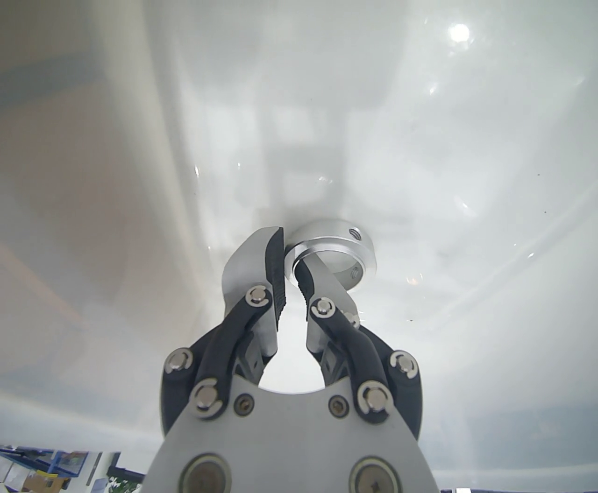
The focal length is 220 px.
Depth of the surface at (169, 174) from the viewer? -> 4.2 inches.
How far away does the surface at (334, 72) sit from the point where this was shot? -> 2.7 inches.
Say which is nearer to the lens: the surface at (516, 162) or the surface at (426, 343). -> The surface at (516, 162).
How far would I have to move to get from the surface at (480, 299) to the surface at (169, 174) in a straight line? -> 8.0 inches.
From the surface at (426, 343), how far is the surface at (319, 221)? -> 6.7 inches.
